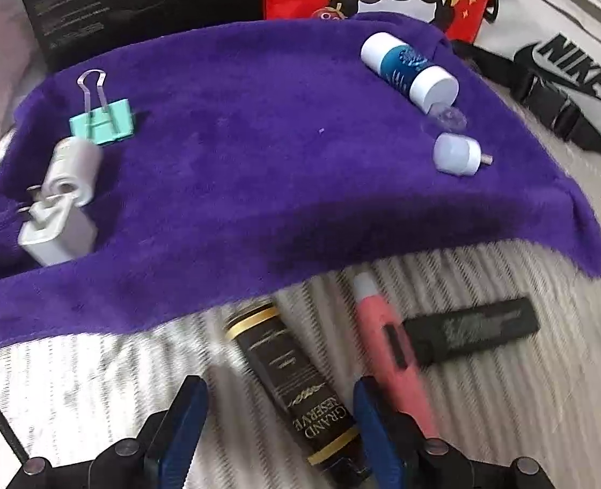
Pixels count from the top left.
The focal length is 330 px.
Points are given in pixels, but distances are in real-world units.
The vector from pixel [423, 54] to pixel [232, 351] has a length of 27.4 cm.
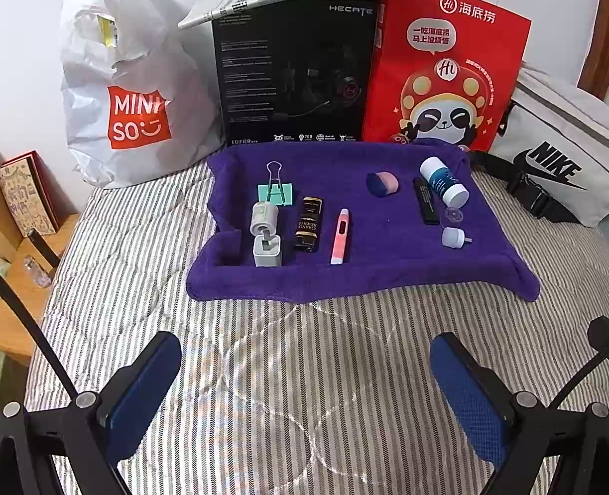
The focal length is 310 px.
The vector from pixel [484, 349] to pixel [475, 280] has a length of 8.2 cm.
